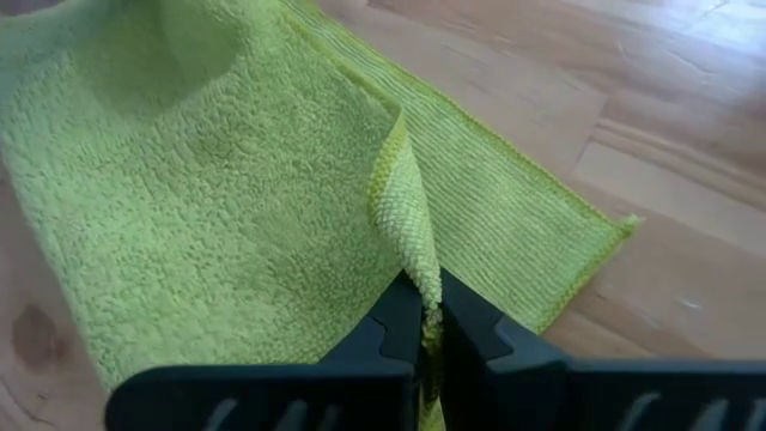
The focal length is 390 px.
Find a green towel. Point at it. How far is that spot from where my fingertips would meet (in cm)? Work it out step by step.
Where the fingertips would meet: pixel (426, 282), depth ≈ 10.9 cm
Green towel: pixel (248, 171), depth ≈ 15.5 cm
Forward = object depth - fingertip depth = 15.5 - 10.9 = 4.6 cm
Right of the fingertips ≈ -6.7 cm
Down from the fingertips ≈ -3.7 cm
Distance = √(forward² + right² + down²) = √(4.6² + (-6.7)² + (-3.7)²) = 8.9 cm
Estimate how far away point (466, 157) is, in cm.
14.7
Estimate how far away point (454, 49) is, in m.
0.171
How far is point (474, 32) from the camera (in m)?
0.172
